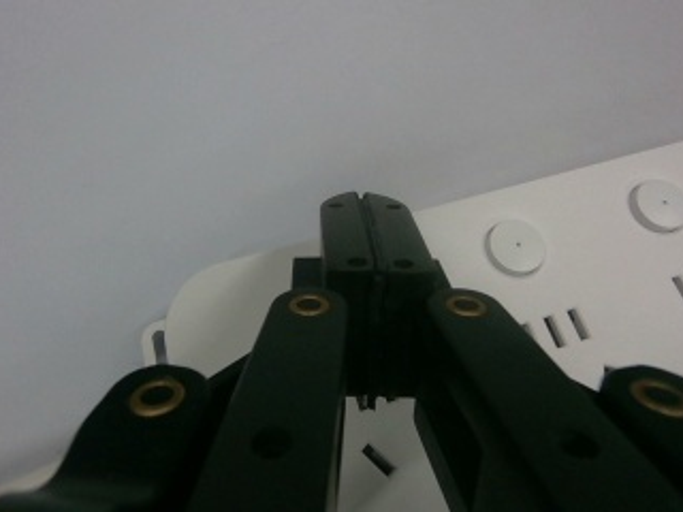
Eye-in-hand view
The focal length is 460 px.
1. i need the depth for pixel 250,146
Roughly 16.1 centimeters
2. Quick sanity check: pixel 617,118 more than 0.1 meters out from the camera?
Yes
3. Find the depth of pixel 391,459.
Roughly 9.8 centimeters
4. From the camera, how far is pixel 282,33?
Roughly 18.2 centimeters
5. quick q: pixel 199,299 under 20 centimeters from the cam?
Yes
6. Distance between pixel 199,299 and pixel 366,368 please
Roughly 4.6 centimeters
